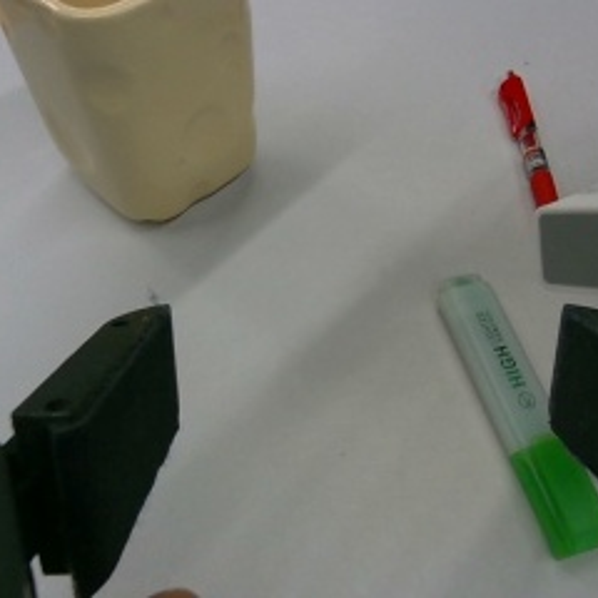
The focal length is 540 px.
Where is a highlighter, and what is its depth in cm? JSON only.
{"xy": [522, 404], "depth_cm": 21.5}
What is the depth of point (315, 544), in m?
0.196
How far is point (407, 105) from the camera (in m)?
0.337
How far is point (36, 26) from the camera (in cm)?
19.3
